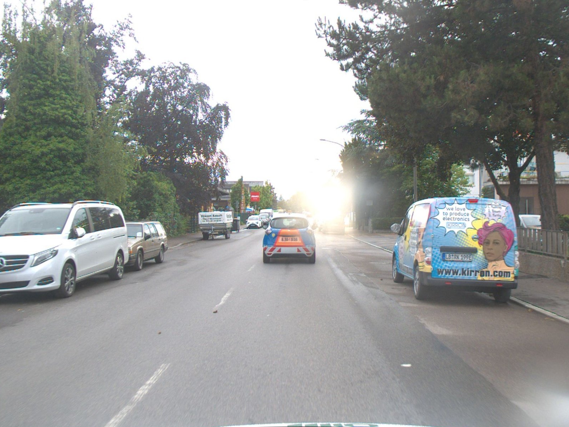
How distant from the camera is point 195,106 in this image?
44.5 m

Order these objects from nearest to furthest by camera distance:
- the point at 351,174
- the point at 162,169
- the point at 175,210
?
the point at 175,210
the point at 162,169
the point at 351,174

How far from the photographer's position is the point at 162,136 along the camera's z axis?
45.0 metres

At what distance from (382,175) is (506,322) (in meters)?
39.3

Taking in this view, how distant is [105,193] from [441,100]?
47.1 feet

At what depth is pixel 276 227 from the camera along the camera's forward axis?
1771 centimetres

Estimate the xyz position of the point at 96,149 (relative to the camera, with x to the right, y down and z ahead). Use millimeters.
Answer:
(-7355, -2391, 22729)

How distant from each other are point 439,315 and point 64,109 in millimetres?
17557

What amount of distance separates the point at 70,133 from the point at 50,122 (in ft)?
2.50

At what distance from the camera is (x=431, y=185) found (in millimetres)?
45560

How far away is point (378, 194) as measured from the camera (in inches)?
1865

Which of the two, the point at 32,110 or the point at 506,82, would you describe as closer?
the point at 506,82

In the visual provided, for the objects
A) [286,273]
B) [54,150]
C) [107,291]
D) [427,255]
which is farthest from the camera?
[54,150]

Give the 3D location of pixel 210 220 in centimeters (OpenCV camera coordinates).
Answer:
(-492, 46, 3848)

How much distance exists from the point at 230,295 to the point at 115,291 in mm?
2865

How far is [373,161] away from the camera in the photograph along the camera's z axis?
176 feet

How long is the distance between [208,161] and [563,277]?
35.4 m

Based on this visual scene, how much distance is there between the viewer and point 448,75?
43.4ft

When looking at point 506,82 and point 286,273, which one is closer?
point 506,82

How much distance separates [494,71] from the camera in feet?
42.5

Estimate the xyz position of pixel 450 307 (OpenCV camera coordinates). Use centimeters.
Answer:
(278, 149, 953)

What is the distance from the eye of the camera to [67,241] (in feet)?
38.6

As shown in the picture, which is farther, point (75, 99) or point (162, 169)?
point (162, 169)
